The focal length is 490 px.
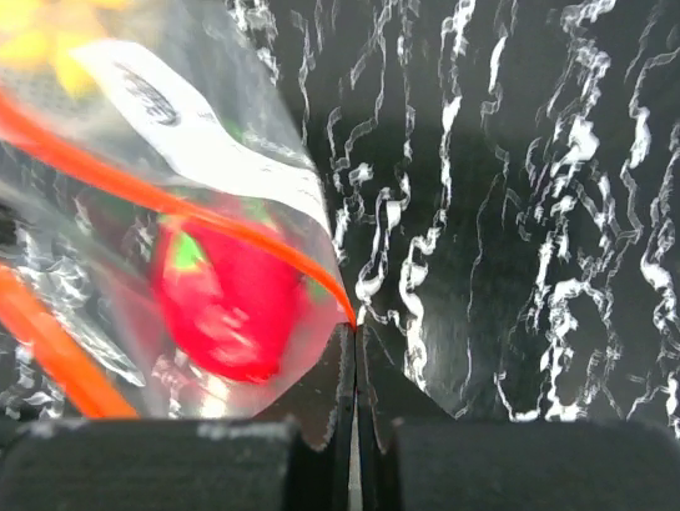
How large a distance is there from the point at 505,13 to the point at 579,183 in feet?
0.598

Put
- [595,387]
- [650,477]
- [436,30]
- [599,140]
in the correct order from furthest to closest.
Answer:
[436,30], [599,140], [595,387], [650,477]

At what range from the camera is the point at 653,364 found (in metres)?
0.420

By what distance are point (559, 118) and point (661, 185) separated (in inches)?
4.43

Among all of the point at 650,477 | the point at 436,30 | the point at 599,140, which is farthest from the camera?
the point at 436,30

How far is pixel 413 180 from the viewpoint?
0.465m

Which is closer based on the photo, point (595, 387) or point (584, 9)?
point (595, 387)

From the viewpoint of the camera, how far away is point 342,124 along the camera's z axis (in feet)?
1.574

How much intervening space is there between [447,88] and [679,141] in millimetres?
222

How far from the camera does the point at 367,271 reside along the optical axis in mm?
459

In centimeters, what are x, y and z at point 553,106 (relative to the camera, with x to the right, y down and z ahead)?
(20.3, -14.1, 46.0)

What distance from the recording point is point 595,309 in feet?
1.417

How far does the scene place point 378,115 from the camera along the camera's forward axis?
1.564 feet

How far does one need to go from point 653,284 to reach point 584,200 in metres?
0.097

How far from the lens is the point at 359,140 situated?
476 millimetres

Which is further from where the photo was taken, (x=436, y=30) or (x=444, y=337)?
(x=436, y=30)

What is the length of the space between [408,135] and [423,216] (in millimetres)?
80

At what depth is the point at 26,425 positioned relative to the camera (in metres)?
0.476

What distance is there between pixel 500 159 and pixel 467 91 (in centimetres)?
7.4

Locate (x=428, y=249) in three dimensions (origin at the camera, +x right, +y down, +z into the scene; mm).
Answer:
(83, -6, 455)

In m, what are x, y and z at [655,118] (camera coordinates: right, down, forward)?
(0.297, -0.129, 0.448)

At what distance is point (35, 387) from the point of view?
1.575 feet
